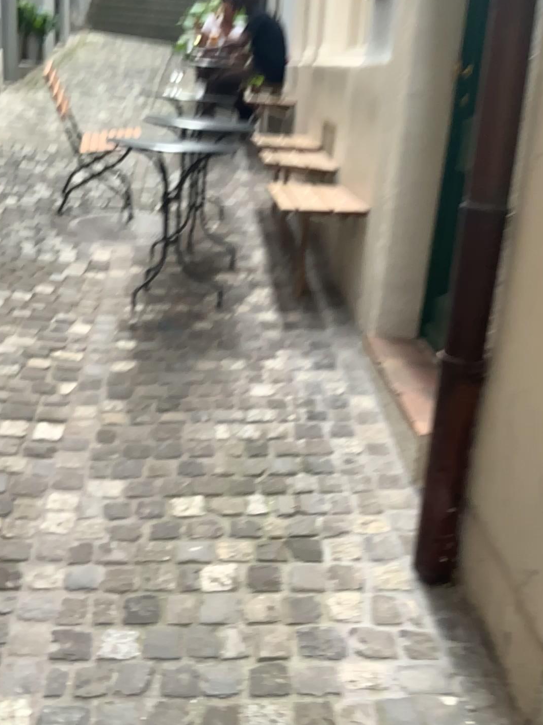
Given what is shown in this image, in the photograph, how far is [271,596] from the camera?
6.95 feet

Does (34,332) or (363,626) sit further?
(34,332)

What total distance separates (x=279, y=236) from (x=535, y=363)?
3.13m

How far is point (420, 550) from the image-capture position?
7.22 ft

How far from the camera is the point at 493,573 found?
1.96 metres

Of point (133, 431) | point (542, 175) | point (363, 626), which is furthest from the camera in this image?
point (133, 431)

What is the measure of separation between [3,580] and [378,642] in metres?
0.96

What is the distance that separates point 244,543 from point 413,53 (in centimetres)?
199

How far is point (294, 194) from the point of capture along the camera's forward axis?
380 centimetres

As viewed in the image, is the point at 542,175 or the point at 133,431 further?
the point at 133,431

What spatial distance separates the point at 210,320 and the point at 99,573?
1748 mm

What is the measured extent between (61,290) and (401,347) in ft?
5.62

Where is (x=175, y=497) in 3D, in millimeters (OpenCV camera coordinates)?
(-291, 409, 2492)

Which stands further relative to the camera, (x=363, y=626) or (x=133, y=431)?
(x=133, y=431)

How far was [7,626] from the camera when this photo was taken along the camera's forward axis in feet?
6.45

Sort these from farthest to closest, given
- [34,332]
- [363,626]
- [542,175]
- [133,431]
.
[34,332], [133,431], [363,626], [542,175]

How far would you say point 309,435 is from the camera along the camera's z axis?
2824mm

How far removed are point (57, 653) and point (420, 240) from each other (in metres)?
2.15

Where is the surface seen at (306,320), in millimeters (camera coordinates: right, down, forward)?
(157, -191, 3763)

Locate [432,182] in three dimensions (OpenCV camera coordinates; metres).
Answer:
(0.64, -0.72, 3.30)

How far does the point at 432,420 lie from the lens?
6.95ft

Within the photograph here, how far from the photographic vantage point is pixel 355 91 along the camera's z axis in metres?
4.40

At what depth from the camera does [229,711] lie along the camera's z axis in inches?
70.4
